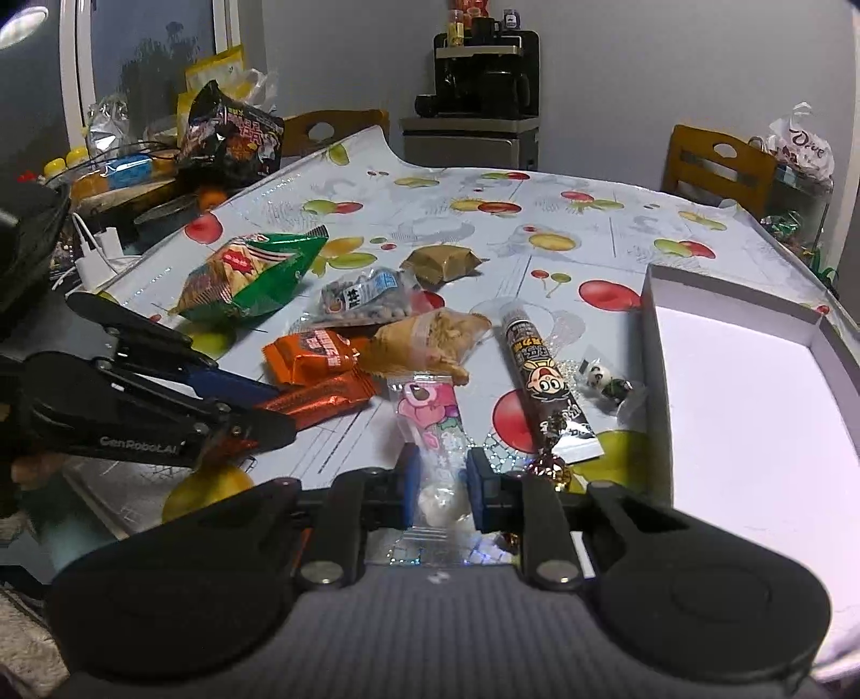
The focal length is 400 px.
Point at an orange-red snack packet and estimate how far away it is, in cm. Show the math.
Position in the image: (338, 394)
Edge pixels: (311, 386), (325, 419)
Span in pixels = √((325 − 311)² + (419 − 386)²) = 36 px
Actual span ≈ 2.1 cm
Distance from the camera = focal length × actual span / span in pixels = 400 × 2.1 / 36 = 23.3 cm
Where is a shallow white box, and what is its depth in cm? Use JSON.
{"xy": [753, 384], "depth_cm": 22.5}
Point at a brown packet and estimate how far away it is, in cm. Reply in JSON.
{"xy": [434, 265], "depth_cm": 34.2}
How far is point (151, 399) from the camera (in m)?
0.137
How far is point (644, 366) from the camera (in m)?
0.248
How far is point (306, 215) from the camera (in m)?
0.541
